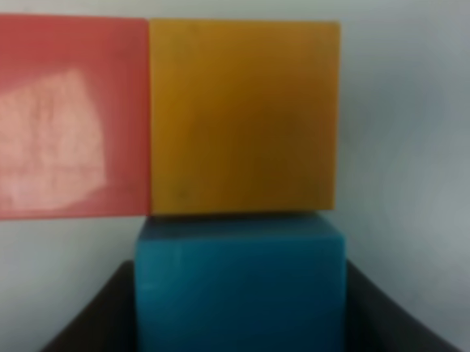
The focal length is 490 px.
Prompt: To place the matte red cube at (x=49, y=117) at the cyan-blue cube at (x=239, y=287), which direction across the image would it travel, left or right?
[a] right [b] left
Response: [a]

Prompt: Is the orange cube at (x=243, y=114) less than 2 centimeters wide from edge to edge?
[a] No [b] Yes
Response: [a]

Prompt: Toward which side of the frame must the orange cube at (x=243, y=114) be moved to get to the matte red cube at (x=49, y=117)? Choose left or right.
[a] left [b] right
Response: [a]

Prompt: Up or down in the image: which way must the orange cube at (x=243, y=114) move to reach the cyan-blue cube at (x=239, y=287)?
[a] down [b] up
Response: [a]

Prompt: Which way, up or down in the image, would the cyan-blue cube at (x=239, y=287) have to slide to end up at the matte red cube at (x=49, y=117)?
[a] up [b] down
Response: [a]

